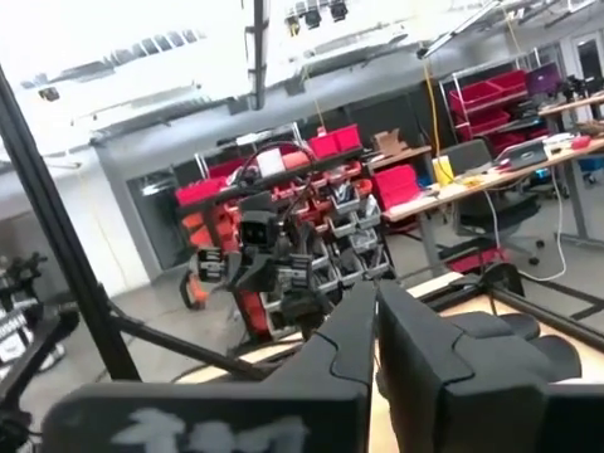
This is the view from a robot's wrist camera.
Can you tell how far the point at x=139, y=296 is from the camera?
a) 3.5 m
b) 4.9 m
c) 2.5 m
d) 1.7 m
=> b) 4.9 m
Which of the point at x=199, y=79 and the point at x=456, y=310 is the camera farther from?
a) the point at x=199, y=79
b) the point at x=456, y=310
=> a) the point at x=199, y=79
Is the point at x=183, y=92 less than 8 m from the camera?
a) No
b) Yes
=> b) Yes
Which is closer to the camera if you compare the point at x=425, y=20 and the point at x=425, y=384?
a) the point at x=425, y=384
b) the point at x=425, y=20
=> a) the point at x=425, y=384
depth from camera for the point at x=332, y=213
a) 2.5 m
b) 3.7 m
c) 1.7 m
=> a) 2.5 m
